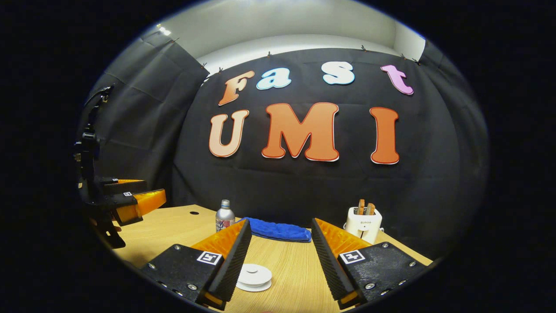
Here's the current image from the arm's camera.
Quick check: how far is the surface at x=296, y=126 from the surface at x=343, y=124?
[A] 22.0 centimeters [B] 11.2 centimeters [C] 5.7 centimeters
A

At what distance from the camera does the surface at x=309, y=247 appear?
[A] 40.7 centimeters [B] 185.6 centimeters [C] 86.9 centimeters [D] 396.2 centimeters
A

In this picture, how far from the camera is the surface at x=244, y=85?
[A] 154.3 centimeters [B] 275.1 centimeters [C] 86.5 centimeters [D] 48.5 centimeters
C

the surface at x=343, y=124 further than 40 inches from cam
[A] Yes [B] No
B

